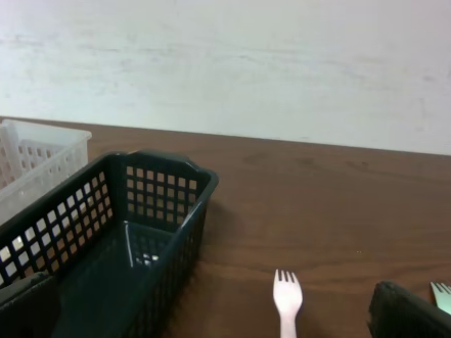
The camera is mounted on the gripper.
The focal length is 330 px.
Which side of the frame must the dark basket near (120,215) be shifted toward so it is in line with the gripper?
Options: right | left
right
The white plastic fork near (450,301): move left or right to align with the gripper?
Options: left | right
left
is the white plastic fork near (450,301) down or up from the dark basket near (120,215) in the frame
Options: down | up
down
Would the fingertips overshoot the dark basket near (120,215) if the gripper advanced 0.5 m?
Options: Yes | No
Yes
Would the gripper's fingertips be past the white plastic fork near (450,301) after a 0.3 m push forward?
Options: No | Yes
Yes
